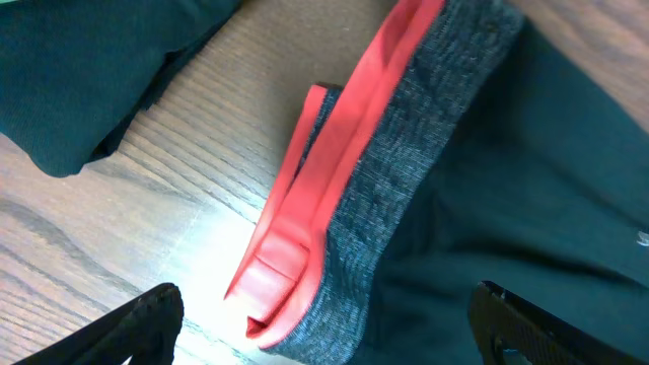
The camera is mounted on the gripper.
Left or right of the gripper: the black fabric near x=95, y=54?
Left
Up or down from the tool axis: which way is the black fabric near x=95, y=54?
Up
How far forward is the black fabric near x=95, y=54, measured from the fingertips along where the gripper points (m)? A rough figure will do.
About 0.09 m
